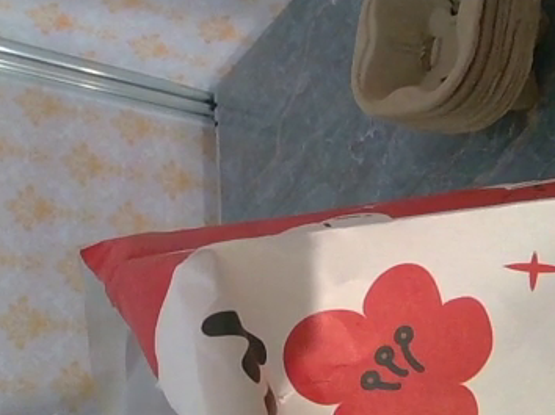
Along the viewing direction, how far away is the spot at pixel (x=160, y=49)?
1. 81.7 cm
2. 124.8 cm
1. 81.7 cm
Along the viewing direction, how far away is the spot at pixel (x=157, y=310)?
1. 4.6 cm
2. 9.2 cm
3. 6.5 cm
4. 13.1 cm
2. 9.2 cm
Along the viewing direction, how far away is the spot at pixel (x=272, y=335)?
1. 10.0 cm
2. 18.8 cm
1. 10.0 cm
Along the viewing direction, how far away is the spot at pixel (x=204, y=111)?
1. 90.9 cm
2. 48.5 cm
1. 90.9 cm
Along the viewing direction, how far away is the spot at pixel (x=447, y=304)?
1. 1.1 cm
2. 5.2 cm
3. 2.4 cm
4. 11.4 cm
4. 11.4 cm
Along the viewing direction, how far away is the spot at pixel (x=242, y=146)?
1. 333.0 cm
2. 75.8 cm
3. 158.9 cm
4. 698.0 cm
2. 75.8 cm
